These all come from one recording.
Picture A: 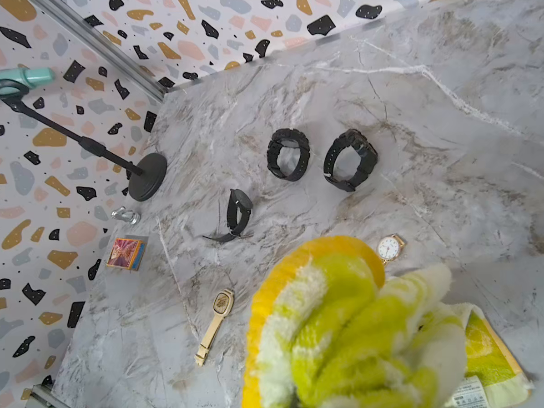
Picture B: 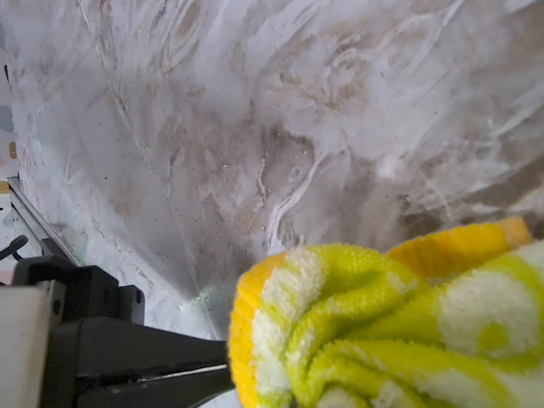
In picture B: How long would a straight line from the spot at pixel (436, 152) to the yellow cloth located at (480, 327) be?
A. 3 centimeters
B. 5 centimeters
B
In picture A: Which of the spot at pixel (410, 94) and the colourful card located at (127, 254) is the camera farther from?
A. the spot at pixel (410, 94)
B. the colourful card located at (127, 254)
B
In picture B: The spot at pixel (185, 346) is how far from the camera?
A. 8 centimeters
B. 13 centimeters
B
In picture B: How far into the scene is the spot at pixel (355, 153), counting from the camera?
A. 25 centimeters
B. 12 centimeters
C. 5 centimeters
B
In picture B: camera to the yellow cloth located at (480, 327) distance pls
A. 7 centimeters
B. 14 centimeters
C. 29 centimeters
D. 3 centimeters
A
